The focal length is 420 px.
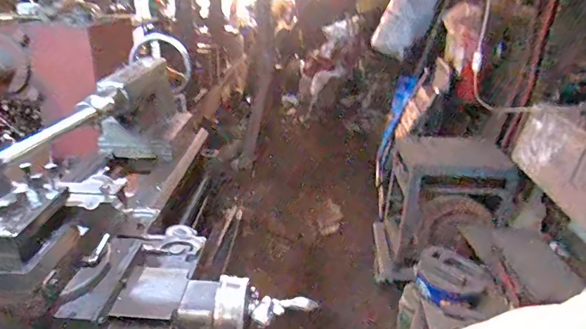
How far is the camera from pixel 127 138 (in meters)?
1.266

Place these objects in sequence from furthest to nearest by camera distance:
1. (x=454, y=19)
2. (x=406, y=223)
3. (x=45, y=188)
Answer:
(x=454, y=19) → (x=406, y=223) → (x=45, y=188)

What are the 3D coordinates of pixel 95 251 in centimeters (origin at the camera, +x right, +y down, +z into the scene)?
(-30.7, 13.6, 63.2)

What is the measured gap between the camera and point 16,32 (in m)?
1.388

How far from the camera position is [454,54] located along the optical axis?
244.6cm

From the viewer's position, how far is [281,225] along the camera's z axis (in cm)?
242.0

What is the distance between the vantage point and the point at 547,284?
123.9 centimetres

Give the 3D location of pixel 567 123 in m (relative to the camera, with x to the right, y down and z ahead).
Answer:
(0.875, -0.128, 1.435)

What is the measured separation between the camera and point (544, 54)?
1764 mm

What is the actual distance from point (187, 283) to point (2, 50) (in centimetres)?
125.9

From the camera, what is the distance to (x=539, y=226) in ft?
5.737

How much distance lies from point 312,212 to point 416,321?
42.39 inches

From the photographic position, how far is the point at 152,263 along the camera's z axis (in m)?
0.722

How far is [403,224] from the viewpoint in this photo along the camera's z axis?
1.999 metres

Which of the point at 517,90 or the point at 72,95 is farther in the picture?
the point at 517,90

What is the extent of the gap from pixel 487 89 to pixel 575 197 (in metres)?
1.103

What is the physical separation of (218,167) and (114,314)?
226.4 centimetres

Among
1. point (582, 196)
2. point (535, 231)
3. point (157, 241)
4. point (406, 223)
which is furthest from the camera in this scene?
point (406, 223)

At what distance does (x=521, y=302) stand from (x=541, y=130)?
1.939 feet

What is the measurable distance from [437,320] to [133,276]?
3.113 ft

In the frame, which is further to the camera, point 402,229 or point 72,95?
point 402,229

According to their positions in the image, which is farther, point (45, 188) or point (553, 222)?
point (553, 222)

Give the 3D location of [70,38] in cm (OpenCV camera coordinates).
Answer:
(-78.7, -44.5, 146.3)
